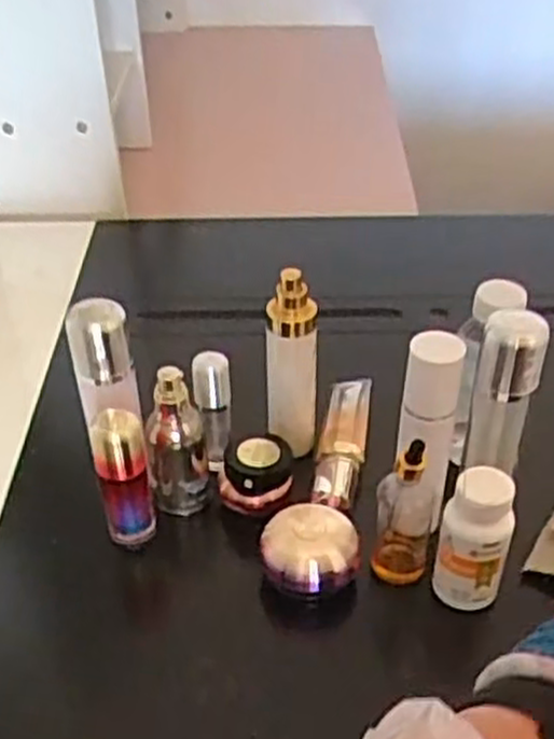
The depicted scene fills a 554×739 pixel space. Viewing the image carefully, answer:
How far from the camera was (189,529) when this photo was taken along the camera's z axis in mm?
778

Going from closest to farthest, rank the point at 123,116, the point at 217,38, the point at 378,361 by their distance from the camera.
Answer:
the point at 378,361
the point at 123,116
the point at 217,38

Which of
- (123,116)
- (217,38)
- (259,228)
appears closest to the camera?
(259,228)

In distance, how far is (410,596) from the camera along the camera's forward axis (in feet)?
2.179

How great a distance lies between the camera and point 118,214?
122.3 centimetres

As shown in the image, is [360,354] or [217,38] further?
[217,38]

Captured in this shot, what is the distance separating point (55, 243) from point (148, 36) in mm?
723

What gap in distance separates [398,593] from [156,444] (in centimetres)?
23.1

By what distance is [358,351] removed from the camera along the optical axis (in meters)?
0.966

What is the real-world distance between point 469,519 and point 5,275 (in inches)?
31.67

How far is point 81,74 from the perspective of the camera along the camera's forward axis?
1064 millimetres

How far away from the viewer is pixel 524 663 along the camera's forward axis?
290mm

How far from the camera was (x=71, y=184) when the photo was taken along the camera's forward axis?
1.187 meters

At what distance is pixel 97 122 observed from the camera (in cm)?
111.2

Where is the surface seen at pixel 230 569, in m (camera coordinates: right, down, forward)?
(-0.044, 0.186, 0.775)

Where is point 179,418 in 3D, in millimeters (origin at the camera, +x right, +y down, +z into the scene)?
(-77, 40, 677)

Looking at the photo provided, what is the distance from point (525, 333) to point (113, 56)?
0.889 meters

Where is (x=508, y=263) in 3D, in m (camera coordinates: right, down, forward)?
(0.329, -0.149, 1.233)

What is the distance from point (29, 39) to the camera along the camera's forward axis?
1029mm

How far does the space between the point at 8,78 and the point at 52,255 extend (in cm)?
22.5

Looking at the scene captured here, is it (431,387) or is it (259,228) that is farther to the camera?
(259,228)

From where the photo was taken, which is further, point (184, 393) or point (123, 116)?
point (123, 116)

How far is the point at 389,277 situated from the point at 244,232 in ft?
0.700
